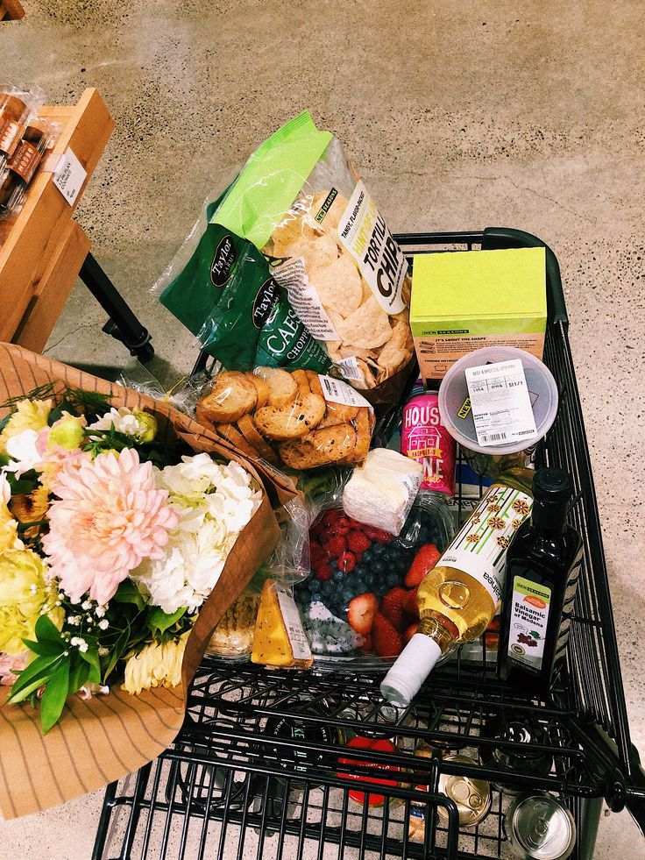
The depth at the clear plastic deli container at (465, 420) is 104.7 centimetres.
By my estimate, the spot at pixel (261, 424) is 106.5 centimetres from the camera.
The camera sees the wine bottle at (463, 585) at a depth of 95.3 centimetres.
The camera sees the pink can at (428, 441) at a depth of 110.5 centimetres.
